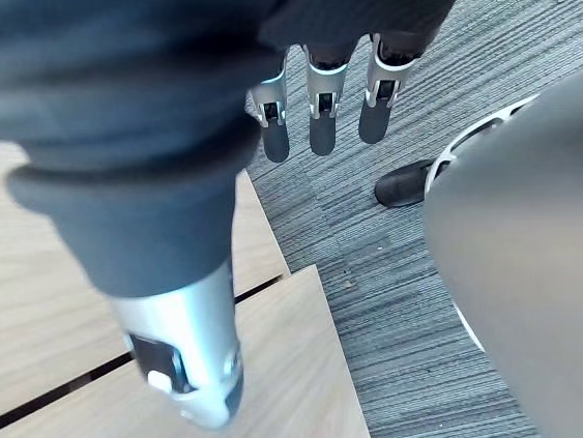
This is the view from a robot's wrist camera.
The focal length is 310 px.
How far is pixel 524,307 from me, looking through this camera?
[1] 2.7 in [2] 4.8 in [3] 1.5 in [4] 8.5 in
2
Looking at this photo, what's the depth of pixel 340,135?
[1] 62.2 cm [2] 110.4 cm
1
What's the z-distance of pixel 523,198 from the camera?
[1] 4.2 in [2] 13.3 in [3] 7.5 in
1
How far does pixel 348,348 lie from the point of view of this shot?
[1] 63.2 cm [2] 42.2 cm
1
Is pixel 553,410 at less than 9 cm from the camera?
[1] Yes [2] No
2
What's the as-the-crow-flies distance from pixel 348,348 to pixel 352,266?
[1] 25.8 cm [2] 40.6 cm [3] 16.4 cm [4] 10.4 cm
3
